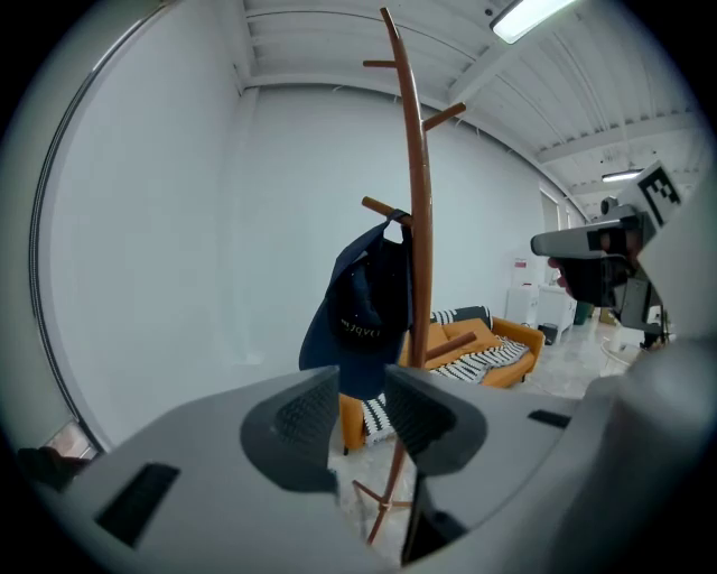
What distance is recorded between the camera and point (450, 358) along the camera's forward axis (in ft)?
3.414

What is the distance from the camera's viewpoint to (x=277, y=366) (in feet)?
3.471

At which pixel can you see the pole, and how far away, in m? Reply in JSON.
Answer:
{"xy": [420, 259], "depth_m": 0.231}

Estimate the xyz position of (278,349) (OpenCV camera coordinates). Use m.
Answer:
(-0.548, 0.419, 1.047)

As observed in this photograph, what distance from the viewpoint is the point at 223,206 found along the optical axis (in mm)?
830

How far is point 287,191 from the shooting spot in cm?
93.3

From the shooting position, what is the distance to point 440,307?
4.453 feet

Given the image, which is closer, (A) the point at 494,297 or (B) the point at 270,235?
(B) the point at 270,235

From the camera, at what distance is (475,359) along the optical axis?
3.287 feet

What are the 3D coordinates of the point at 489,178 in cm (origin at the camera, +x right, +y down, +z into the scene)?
(132.0, -110.8, 128.7)

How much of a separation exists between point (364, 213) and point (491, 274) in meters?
1.387

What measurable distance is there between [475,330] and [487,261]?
27.24 inches

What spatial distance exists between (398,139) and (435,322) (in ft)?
4.893

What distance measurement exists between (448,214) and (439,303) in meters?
0.749

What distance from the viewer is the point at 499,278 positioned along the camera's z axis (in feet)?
4.847

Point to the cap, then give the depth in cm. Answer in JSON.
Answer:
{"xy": [364, 309], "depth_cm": 23.8}

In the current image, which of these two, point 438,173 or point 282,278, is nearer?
point 282,278

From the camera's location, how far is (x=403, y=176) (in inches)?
43.47
